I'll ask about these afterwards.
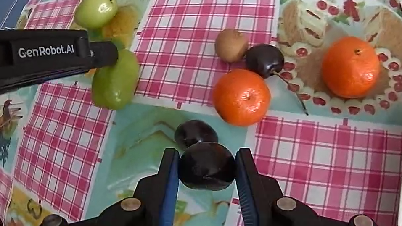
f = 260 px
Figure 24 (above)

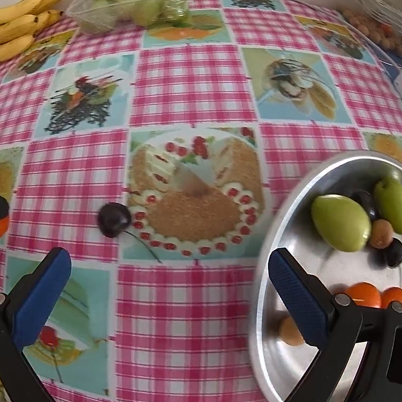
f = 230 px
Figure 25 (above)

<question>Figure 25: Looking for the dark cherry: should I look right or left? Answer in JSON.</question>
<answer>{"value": "left"}</answer>
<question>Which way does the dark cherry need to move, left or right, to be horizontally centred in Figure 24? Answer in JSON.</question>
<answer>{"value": "left"}</answer>
